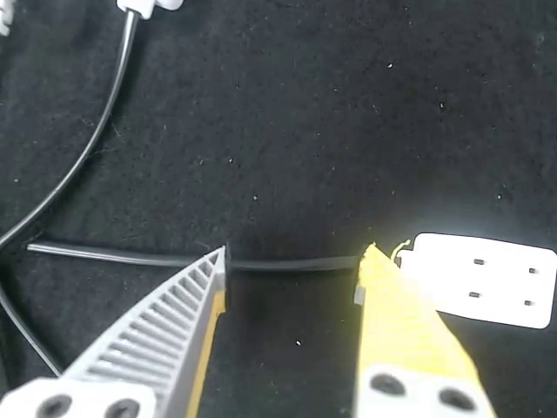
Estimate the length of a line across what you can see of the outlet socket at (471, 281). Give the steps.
Real size ≈ 2.9 cm
Opposite edges: (466, 317), (478, 237)
Size in pixels = √((478 − 466)² + (317 − 237)²) = 81 px
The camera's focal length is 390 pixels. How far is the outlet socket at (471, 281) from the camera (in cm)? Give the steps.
Depth = focal length × real size / size in pixels = 390 × 2.9 / 81 = 14.0 cm
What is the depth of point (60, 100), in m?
0.141
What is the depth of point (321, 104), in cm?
16.0
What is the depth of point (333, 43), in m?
0.164
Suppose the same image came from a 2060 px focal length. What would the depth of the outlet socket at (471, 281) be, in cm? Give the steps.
Depth = focal length × real size / size in pixels = 2060 × 2.9 / 81 = 73.8 cm
